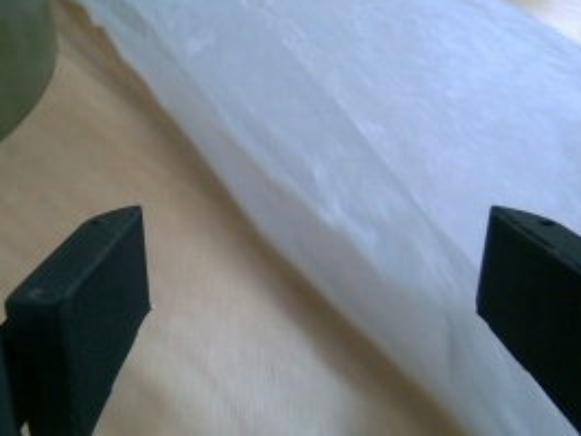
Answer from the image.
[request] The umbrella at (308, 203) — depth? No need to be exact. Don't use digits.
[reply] no umbrella visible
